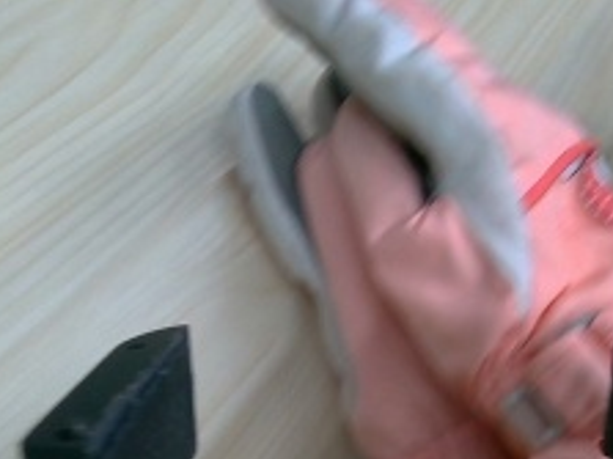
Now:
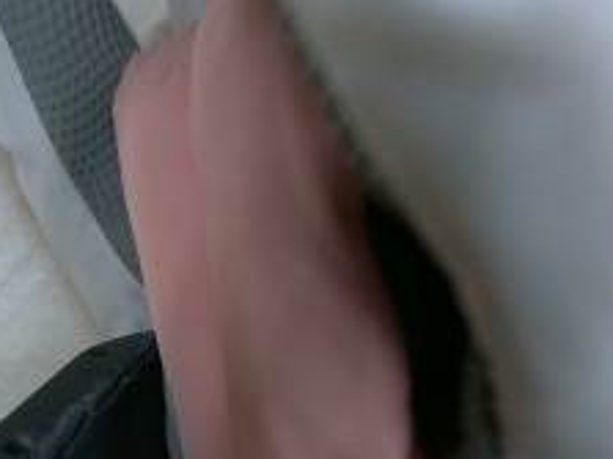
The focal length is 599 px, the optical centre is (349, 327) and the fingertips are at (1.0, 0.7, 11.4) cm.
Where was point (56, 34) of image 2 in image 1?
[271, 141]
